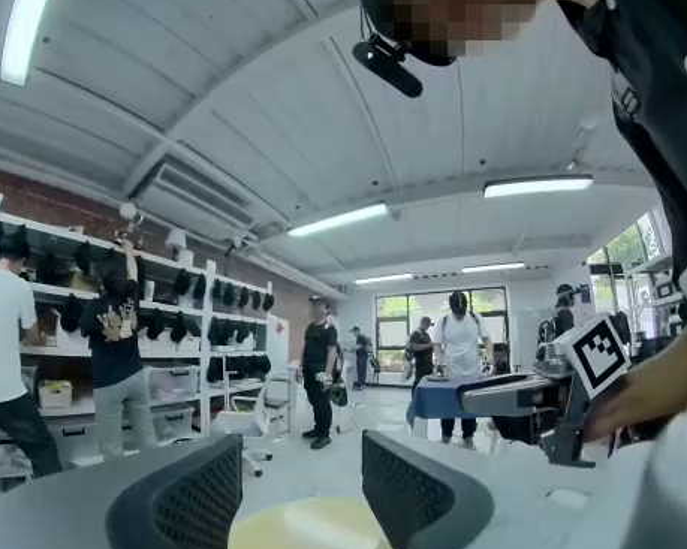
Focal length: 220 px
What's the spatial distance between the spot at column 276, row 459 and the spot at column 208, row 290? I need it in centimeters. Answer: 192.9 cm
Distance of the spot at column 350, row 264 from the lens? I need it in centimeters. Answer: 516.0 cm
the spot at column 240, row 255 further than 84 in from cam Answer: Yes
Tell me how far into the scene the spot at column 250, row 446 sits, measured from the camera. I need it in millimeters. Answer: 1885 mm
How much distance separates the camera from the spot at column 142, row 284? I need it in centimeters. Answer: 155.8 cm
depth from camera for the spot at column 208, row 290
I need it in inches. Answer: 86.1 in
